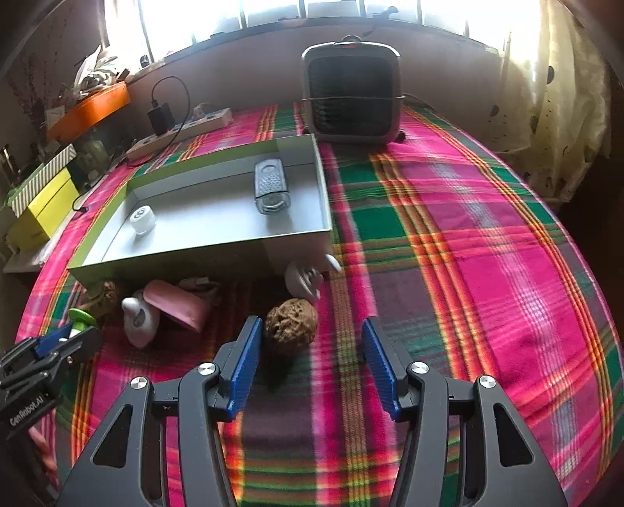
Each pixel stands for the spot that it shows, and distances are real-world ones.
Q: Distance from pixel 400,227 to pixel 284,329? A rough figure will do. Use a full sentence.
A: In the real scene, pixel 284,329 and pixel 400,227 are separated by 5 in, point to point.
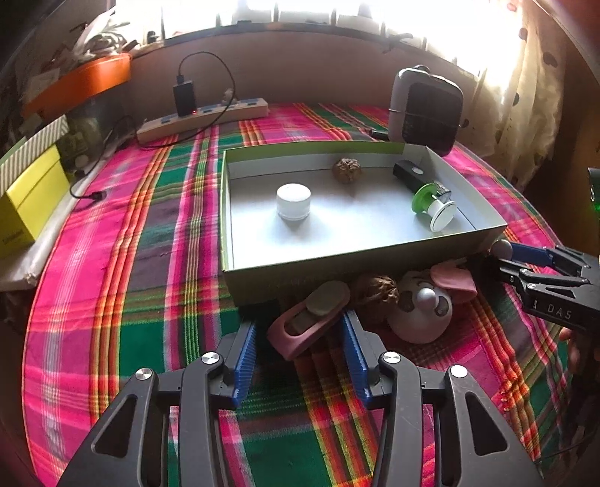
Q: Distance from pixel 289,218 to pixel 152,375? A rough figure will do. Use a full sentence.
A: In the real scene, pixel 152,375 and pixel 289,218 are separated by 6 in, point to point.
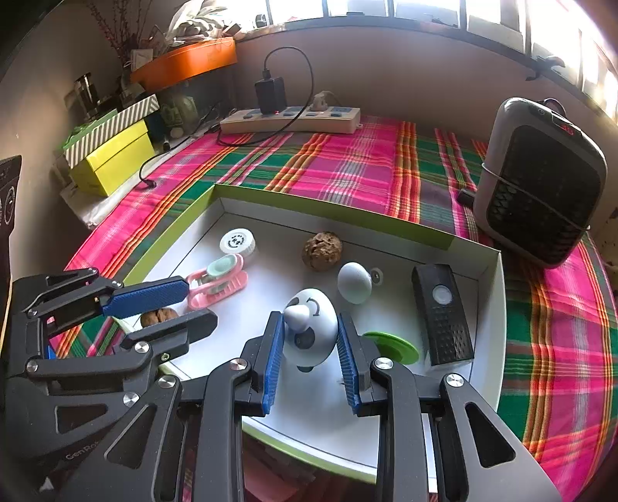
Q: Distance from pixel 329,120 to pixel 374,199? A rough figure will do. Use a full sentence.
A: In the real scene, pixel 374,199 and pixel 329,120 are separated by 8 in, point to point.
